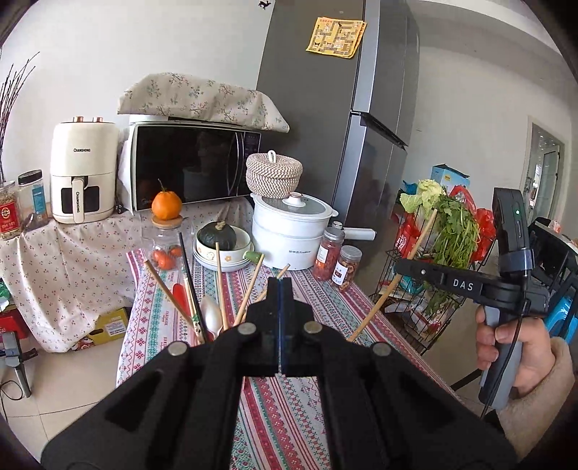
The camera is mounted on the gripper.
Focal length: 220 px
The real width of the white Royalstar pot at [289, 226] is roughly 19.7 cm.
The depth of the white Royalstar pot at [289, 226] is 55.4 cm.
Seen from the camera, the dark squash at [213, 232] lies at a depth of 54.8 cm.
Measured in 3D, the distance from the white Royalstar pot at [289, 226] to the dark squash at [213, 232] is 19.4 cm.
